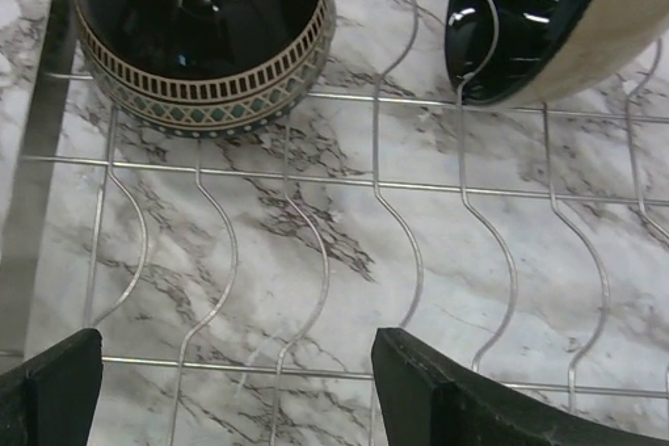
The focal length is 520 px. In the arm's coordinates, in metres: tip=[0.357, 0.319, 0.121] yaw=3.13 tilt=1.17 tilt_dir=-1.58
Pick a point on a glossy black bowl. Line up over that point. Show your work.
Glossy black bowl: at (202, 46)
Spot straight below the gripper: (248, 375)
Error right in the picture ≈ -0.013 m
Error up in the picture ≈ 0.105 m
Picture right, in the arm's axes = (cos(yaw), sin(yaw)) = (cos(3.13), sin(3.13)) = (-1.000, 0.012)
Picture up, in the arm's axes = (-sin(yaw), cos(yaw)) = (-0.012, -1.000)
Move = error right × picture right + error up × picture up = -0.013 × (-1.000, 0.012) + 0.105 × (-0.012, -1.000) = (0.012, -0.105) m
New position = tip + move = (0.357, 0.319) + (0.012, -0.105) = (0.369, 0.214) m
Length of the move = √(0.012² + (-0.105)²) = 0.106 m
Lined up before moving (within 0.02 m)? 0.106 ≥ 0.02, so no
